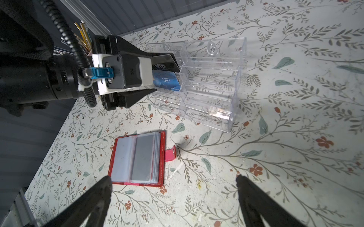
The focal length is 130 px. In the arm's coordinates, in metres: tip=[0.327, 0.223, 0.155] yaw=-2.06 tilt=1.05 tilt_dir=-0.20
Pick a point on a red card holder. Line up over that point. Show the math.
Red card holder: at (137, 158)
Spot straight below the gripper: (215, 186)
Gap right in the picture ≈ -0.157 m
Gap up in the picture ≈ 0.049 m
Picture right, in the arm's axes = (cos(yaw), sin(yaw)) = (cos(-2.06), sin(-2.06)) = (-0.470, -0.883)
Picture up, in the arm's axes = (-sin(yaw), cos(yaw)) = (0.883, -0.470)
Move = gap right * picture right + gap up * picture up = -0.157 * (-0.470, -0.883) + 0.049 * (0.883, -0.470) = (0.117, 0.116) m
New position = tip + move = (0.327, 0.223) + (0.117, 0.116) = (0.444, 0.339) m
Distance to move = sqrt(0.117^2 + 0.116^2) = 0.165 m
Lined up already (within 0.02 m)? 0.165 >= 0.02, so no
